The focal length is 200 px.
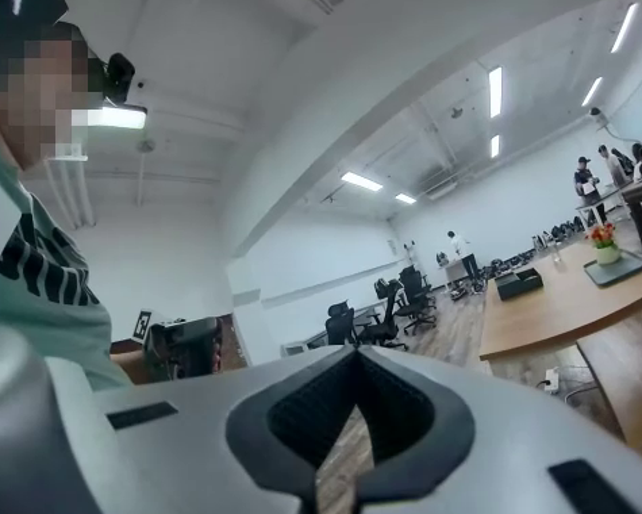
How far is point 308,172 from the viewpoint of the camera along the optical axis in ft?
5.230

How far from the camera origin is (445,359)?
189.5cm

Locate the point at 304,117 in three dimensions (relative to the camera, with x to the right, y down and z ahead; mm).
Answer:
(-172, -1161, 1527)

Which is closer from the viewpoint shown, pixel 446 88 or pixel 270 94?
pixel 270 94

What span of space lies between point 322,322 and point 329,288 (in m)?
0.693

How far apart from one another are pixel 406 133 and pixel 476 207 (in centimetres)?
362.8

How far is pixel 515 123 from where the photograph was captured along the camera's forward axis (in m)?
3.432

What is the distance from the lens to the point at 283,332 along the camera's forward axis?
3132mm

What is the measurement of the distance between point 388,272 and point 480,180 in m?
4.013

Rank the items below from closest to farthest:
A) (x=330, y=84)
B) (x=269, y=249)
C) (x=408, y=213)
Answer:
(x=330, y=84)
(x=269, y=249)
(x=408, y=213)

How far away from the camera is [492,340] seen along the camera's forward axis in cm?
57.5

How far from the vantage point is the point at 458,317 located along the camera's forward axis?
2867mm

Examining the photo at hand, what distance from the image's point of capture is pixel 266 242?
3.523 meters

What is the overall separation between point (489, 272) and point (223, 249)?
589.3 centimetres

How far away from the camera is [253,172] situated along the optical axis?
2131mm

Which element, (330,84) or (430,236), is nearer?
(330,84)

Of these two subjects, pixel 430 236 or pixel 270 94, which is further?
pixel 430 236

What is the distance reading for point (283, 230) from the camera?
3.841m

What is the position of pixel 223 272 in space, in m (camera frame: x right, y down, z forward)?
(-1.373, 0.220, 2.840)

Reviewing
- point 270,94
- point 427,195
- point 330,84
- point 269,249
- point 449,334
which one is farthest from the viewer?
point 427,195

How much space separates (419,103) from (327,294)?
3.761 m

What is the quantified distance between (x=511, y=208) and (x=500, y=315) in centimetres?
596.1

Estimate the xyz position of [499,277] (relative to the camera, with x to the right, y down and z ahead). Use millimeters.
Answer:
(1128, 147, 1008)
